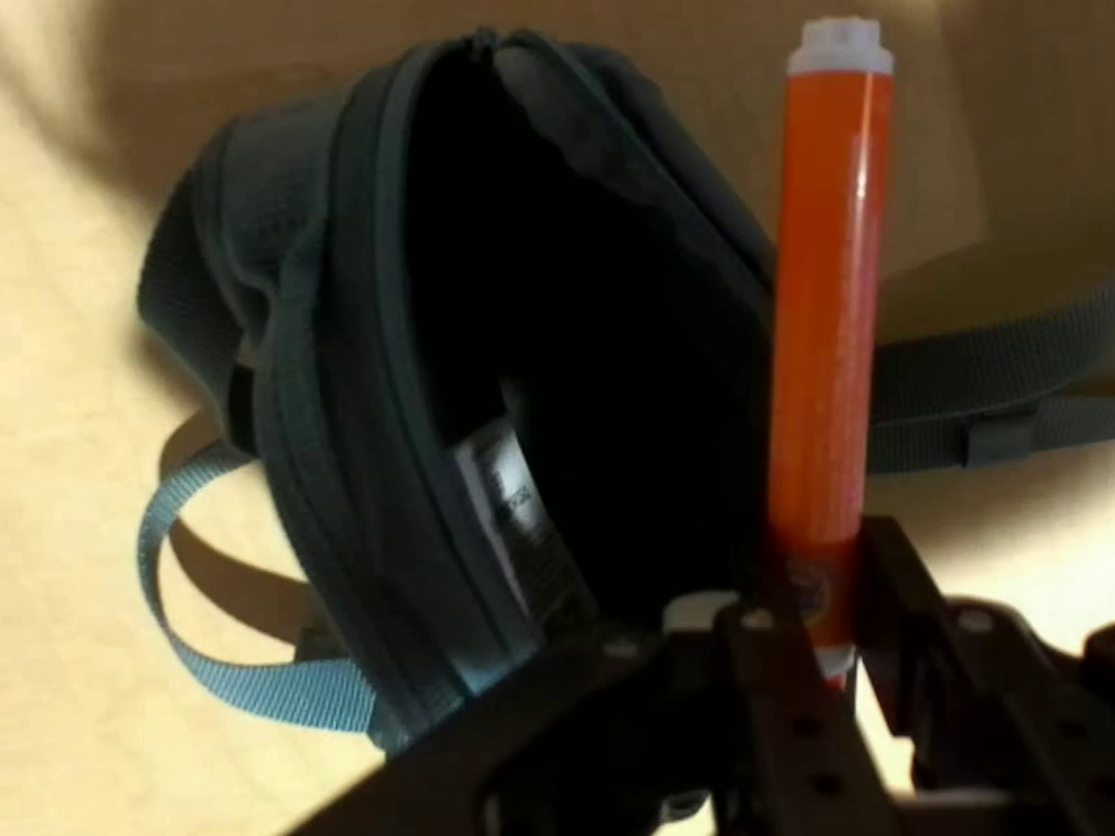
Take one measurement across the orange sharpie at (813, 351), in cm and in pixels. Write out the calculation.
Physical size ~ 1.5 cm
Endpoints: (774, 349), (872, 355)
Apparent size = sqrt((872 - 774)**2 + (355 - 349)**2) = 98 px
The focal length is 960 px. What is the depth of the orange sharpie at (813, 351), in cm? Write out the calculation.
Distance = focal length * physical size / apparent size = 960 * 1.5 / 98 = 14.7 cm
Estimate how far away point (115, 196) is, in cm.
30.4
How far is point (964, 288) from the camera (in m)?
0.299
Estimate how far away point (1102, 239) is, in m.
0.294
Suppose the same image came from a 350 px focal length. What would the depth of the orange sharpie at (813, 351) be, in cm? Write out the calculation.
Distance = focal length * physical size / apparent size = 350 * 1.5 / 98 = 5.4 cm
